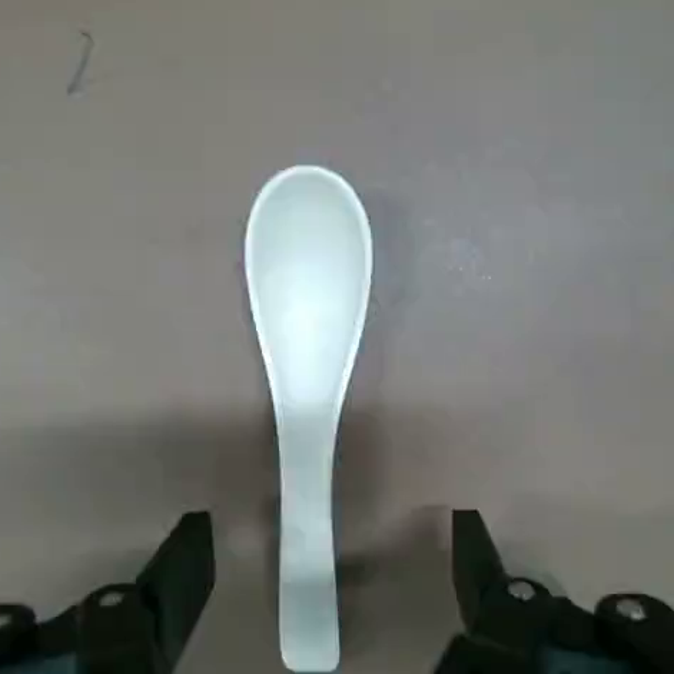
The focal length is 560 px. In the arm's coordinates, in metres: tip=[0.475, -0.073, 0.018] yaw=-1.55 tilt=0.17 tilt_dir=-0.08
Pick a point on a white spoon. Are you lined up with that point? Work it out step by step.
White spoon: at (309, 233)
Going straight down, the gripper lands at: (336, 523)
Error right in the picture ≈ -0.006 m
Error up in the picture ≈ 0.081 m
Picture right, in the arm's axes = (cos(yaw), sin(yaw)) = (cos(-1.55), sin(-1.55)) = (0.021, -1.000)
Picture up, in the arm's axes = (-sin(yaw), cos(yaw)) = (1.000, 0.021)
Move = error right × picture right + error up × picture up = -0.006 × (0.021, -1.000) + 0.081 × (1.000, 0.021) = (0.081, 0.008) m
Target = tip + move = (0.475, -0.073) + (0.081, 0.008) = (0.556, -0.065) m
Length of the move = √(0.081² + 0.008²) = 0.081 m
Lined up (within 0.02 m)? 0.081 ≥ 0.02, so no
